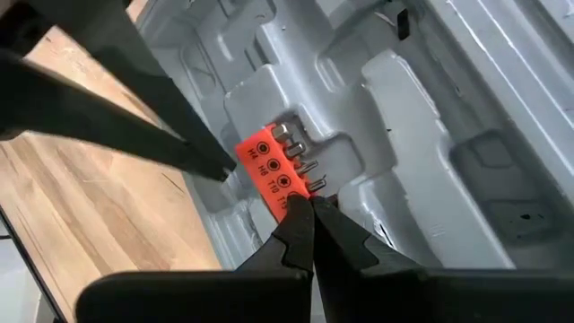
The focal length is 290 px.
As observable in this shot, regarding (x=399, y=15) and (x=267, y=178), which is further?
(x=267, y=178)

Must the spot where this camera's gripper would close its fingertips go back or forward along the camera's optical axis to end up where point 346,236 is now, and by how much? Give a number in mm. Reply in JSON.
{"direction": "back", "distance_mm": 36}

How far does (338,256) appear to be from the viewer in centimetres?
6.9

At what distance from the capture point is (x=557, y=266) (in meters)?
0.080

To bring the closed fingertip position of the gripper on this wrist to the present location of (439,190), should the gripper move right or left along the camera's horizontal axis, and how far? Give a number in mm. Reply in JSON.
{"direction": "right", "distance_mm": 36}

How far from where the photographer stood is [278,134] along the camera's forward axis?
0.382ft

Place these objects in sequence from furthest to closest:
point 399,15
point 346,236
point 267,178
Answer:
1. point 267,178
2. point 399,15
3. point 346,236

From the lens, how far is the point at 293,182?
0.117 meters

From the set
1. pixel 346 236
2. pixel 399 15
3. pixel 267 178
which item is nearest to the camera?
pixel 346 236

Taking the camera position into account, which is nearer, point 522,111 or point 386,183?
point 522,111

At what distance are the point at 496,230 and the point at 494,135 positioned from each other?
0.093 ft

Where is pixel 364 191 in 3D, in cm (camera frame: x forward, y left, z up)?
(10.4, -2.8, -1.0)

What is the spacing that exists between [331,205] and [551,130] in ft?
0.205

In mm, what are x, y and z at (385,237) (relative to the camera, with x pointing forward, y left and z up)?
(100, -34, -26)

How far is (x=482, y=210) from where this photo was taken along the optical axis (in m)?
0.087

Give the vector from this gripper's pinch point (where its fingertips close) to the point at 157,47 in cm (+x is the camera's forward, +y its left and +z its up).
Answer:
(4.0, 7.7, 7.8)

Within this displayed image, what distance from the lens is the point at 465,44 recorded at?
82 millimetres

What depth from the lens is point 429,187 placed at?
0.091 metres

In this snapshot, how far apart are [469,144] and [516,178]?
1.5 centimetres

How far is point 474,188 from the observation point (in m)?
0.088

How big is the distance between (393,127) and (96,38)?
0.091 meters

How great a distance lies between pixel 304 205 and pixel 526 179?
6.4 centimetres

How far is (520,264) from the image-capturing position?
0.084 metres

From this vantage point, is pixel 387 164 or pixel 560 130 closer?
pixel 560 130

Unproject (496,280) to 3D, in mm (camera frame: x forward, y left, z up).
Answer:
(35, -25, -14)

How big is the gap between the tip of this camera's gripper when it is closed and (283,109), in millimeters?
42
